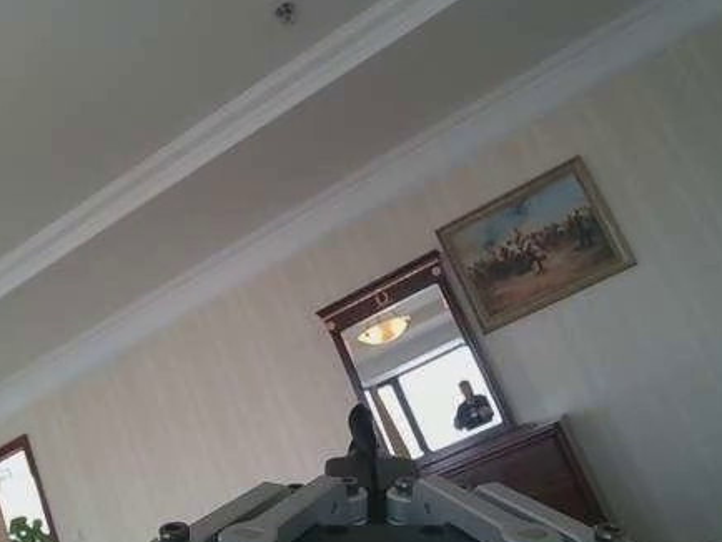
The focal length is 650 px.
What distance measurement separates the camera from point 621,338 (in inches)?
122.57

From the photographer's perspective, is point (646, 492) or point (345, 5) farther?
point (646, 492)

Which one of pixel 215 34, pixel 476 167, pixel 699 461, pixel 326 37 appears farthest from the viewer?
pixel 476 167

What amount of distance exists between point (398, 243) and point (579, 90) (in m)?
1.172

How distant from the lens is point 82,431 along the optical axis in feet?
13.307

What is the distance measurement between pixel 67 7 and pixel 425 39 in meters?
1.376

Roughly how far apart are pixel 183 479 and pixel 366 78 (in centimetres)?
251.9

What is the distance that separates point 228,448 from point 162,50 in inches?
90.42

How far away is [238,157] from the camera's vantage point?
9.539ft

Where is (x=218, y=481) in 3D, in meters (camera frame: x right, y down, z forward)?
(-0.832, 1.234, 3.701)

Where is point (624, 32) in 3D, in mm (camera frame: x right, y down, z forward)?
(1270, -1147, 3268)

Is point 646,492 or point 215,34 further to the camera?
point 646,492

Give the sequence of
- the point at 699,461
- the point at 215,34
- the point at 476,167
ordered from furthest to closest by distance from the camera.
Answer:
1. the point at 476,167
2. the point at 699,461
3. the point at 215,34

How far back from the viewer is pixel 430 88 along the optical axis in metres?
3.093

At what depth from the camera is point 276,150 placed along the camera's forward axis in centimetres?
298.9

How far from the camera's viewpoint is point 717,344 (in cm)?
297.0

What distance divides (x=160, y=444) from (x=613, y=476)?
100.13 inches

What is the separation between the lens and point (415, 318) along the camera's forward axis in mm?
3430

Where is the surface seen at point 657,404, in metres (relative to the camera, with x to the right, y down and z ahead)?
(1.374, 0.624, 3.017)

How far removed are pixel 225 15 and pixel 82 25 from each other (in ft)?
1.565

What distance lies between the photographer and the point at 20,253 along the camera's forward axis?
118.64 inches

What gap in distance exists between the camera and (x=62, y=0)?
1913 mm
